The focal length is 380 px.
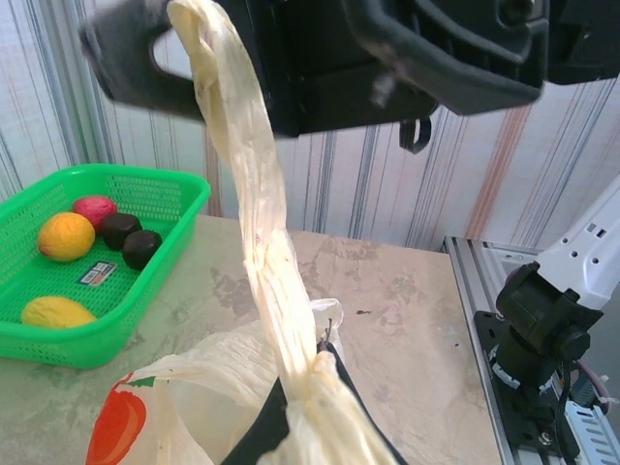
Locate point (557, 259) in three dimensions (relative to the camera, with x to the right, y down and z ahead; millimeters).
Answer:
(257, 30, 382)

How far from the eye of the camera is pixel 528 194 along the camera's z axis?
670 mm

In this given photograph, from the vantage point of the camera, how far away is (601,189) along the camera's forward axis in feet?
2.10

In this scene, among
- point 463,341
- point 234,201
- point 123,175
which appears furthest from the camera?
point 234,201

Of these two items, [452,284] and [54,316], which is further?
[452,284]

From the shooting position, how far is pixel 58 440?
0.36m

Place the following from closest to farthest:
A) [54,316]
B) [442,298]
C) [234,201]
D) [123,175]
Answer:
[54,316] < [442,298] < [123,175] < [234,201]

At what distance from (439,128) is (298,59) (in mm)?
560

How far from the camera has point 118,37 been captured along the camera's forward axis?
112mm

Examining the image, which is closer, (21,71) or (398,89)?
(398,89)

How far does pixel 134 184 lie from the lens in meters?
0.66

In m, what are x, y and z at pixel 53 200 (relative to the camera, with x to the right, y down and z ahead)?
(-0.406, -0.048, 0.601)

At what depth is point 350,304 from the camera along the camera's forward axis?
55.7 centimetres

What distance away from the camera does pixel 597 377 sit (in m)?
0.48

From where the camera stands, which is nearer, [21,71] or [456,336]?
[456,336]

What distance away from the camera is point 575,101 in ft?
1.91

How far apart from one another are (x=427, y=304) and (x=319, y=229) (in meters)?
0.28

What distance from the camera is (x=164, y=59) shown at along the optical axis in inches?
25.86

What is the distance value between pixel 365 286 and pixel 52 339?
412mm

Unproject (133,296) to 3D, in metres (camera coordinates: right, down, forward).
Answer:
(-0.186, 0.072, 0.404)

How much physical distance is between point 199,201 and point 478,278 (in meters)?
0.47

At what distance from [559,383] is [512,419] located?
0.340 ft

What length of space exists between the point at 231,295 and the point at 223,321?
0.162 ft
